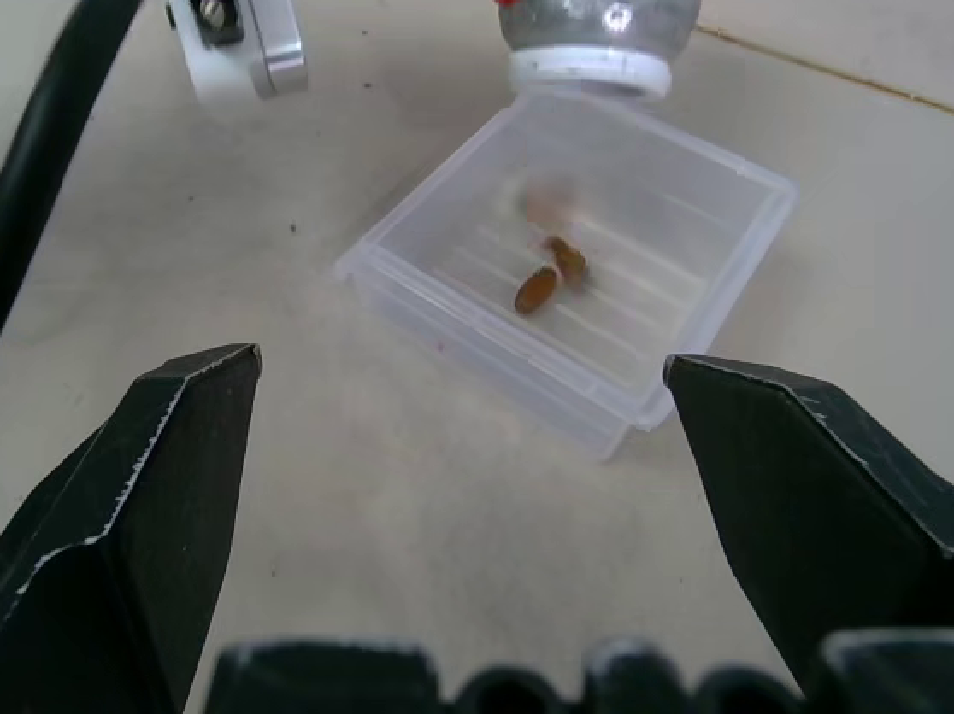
- Assuming the camera doesn't move, which way should the box located at (x=674, y=219) be pushed sideways so it sits in the horizontal centre of the image?
= left
- From the lid located at (x=594, y=69), in which camera directions and by how much does the box located at (x=674, y=219) lie? Left/right, up/down, forward/back please. (in millimeters)
= right: 48, down: 28, forward: 73
